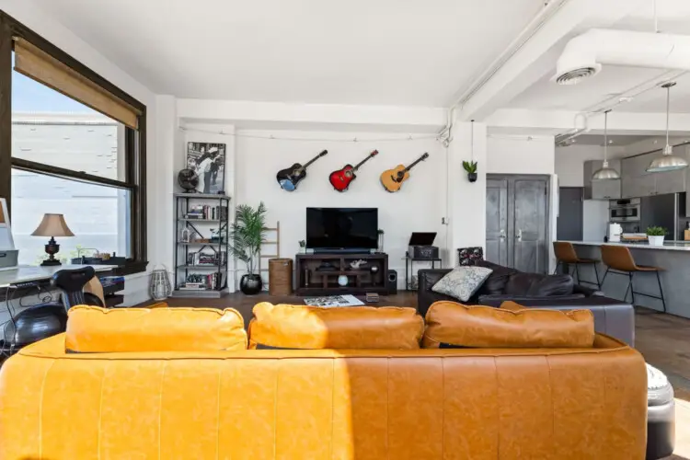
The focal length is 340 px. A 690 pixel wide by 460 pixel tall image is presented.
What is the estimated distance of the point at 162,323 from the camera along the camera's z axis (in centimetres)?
115

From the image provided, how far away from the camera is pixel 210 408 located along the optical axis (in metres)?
1.04

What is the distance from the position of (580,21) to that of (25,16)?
4.55m

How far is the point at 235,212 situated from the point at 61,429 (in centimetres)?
458

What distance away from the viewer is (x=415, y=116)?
5227 millimetres

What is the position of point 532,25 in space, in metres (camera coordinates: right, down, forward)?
(1.68, -1.84, 3.06)

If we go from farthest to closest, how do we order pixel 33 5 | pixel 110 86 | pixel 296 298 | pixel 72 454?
1. pixel 296 298
2. pixel 110 86
3. pixel 33 5
4. pixel 72 454

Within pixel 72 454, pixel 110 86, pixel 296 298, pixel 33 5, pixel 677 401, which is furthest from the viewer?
pixel 296 298

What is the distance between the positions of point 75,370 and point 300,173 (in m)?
4.62

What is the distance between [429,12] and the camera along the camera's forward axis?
2.91m

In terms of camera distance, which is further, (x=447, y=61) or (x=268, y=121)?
(x=268, y=121)

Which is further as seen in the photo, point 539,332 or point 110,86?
point 110,86

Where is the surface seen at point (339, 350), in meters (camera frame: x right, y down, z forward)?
(-0.02, 0.40, 1.12)

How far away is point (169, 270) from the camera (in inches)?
196

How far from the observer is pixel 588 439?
1099 mm

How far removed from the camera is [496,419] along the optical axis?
1.08 m

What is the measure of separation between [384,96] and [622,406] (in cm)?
444

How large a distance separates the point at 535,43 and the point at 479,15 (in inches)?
25.8

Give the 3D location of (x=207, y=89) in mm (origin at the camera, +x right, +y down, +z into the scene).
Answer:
(-1879, -1917, 4656)

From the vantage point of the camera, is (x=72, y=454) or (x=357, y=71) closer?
(x=72, y=454)

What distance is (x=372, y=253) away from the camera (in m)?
5.38

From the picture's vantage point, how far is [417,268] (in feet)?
19.0

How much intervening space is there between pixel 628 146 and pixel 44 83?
9.42m
